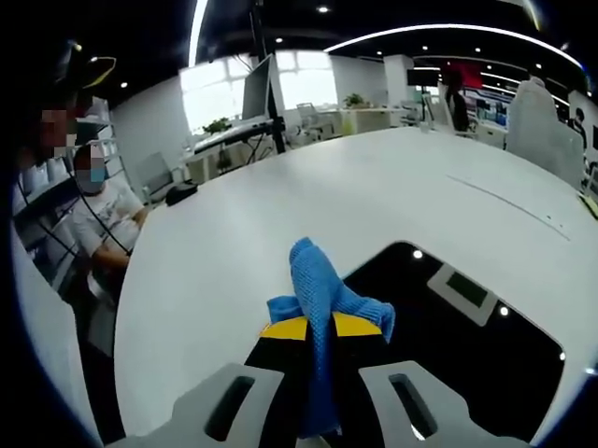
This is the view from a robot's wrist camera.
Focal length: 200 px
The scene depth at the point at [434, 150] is 45 cm.
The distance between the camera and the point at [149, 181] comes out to 179 cm.
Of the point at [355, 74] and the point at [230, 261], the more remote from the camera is the point at [355, 74].
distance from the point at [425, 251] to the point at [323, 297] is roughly 11 cm
